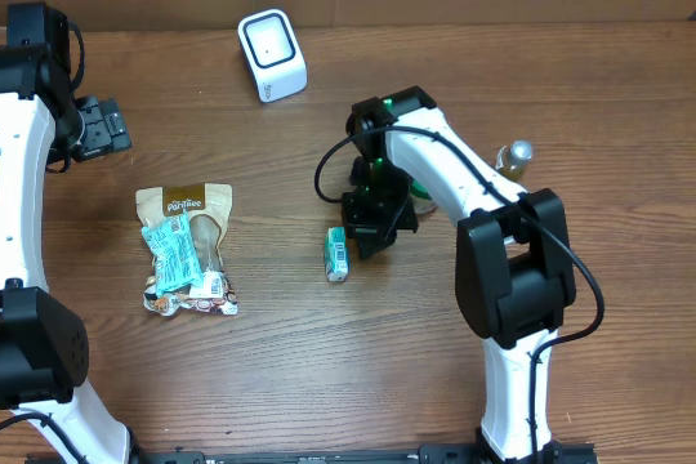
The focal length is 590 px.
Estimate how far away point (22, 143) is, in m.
0.490
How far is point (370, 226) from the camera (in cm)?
79.0
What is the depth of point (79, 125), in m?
0.656
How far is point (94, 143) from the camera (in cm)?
69.9
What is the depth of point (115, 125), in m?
0.726
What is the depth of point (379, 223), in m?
0.792
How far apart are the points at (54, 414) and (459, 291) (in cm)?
39.8
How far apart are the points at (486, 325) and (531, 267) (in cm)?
6.8
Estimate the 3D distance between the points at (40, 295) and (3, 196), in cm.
9.2
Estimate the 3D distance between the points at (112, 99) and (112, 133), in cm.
4.6
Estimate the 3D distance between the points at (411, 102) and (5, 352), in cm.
48.5
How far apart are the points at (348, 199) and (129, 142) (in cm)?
30.5
